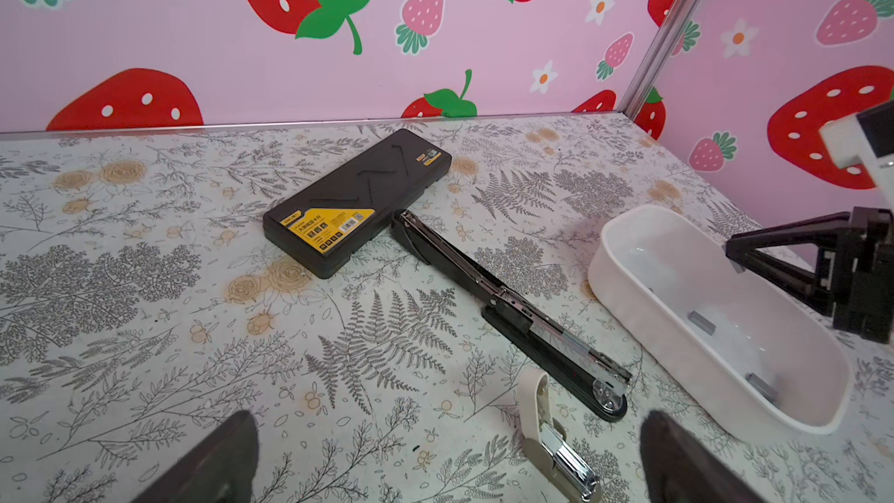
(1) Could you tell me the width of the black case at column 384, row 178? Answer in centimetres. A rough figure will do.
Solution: 9
